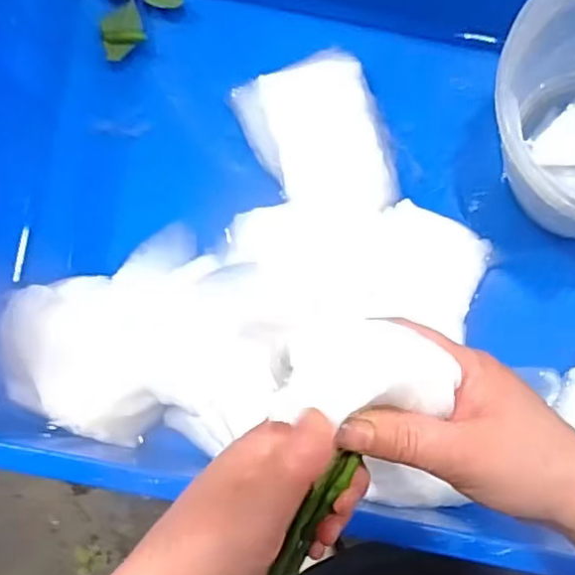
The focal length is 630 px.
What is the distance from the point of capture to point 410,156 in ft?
1.714

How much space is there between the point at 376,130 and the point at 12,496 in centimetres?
121.6

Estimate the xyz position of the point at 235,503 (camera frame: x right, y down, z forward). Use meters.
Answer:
(-0.020, 0.085, 0.237)

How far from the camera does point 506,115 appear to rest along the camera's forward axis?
1.340ft

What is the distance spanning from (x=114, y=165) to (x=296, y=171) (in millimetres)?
143

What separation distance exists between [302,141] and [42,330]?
23.8 centimetres

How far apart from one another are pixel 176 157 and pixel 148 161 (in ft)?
0.071

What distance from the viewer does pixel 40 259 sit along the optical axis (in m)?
0.517

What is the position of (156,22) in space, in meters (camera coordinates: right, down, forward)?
(-0.096, -0.194, 0.562)

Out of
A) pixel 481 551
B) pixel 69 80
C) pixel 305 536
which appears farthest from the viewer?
pixel 69 80

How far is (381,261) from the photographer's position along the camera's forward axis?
482mm

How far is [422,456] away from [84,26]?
452 millimetres

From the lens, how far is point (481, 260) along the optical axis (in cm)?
47.3

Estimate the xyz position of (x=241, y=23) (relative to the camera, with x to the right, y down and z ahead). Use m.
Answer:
(-0.030, -0.195, 0.556)

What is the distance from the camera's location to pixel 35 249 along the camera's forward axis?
51.8cm

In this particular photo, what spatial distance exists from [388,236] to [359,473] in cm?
22.8

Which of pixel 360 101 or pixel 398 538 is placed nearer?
pixel 398 538

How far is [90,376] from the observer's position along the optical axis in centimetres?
47.2

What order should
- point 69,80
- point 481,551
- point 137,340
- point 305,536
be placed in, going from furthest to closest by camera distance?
1. point 69,80
2. point 137,340
3. point 481,551
4. point 305,536

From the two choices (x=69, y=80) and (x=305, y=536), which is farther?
(x=69, y=80)

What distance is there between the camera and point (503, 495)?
25.3cm

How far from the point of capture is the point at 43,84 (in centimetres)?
53.6

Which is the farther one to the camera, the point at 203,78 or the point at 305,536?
the point at 203,78
